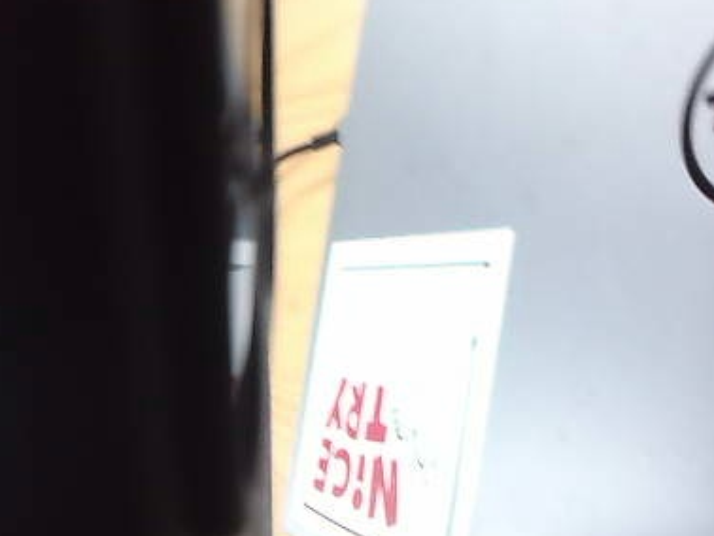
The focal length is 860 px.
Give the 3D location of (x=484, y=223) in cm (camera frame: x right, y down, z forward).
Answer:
(3.1, -1.1, 21.5)

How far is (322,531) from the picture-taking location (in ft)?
0.84

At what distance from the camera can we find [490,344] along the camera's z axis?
0.669 feet

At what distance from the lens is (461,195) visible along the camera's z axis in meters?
0.23

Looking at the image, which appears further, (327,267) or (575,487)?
(327,267)

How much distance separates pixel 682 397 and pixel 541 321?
4.0 cm

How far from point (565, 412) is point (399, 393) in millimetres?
63

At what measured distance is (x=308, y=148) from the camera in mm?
369

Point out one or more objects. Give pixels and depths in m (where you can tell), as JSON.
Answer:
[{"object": "closed silver laptop", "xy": [665, 402], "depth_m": 0.159}, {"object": "phone", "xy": [44, 310]}, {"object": "white sticker", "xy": [401, 414], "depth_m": 0.231}]

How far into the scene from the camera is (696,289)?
15.8cm

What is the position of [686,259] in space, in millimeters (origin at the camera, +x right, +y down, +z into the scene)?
(59, -1, 161)

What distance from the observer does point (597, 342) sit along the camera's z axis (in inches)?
6.91

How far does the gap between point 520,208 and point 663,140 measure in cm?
4.1

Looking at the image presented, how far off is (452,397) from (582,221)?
0.06m

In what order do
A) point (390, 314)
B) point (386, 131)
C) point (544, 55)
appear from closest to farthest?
point (544, 55) → point (390, 314) → point (386, 131)

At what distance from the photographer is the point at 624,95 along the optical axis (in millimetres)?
183

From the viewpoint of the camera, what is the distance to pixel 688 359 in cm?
15.6

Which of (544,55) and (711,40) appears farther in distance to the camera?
(544,55)
